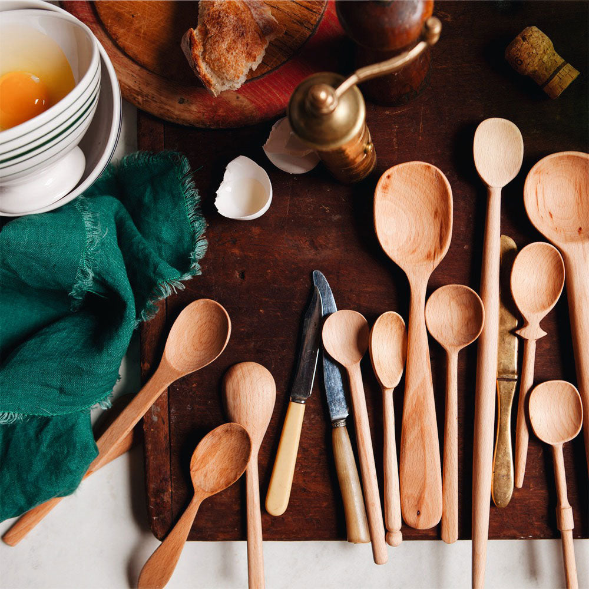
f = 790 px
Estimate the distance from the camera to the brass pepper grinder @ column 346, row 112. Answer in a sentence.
It's 18.6 in away.
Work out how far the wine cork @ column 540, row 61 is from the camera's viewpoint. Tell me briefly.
Roughly 22.1 in from the viewpoint.
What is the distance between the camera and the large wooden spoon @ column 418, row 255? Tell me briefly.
Somewhere near 22.7 in.
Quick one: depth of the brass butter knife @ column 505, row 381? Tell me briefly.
22.5 in from the camera.
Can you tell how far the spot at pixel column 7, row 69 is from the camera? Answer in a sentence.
The depth is 21.7 in.
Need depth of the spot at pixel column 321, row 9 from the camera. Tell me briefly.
Roughly 22.9 in from the viewpoint.
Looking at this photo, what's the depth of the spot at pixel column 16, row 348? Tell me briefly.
Roughly 23.3 in.
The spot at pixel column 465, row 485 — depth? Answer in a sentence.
Its depth is about 22.6 in.
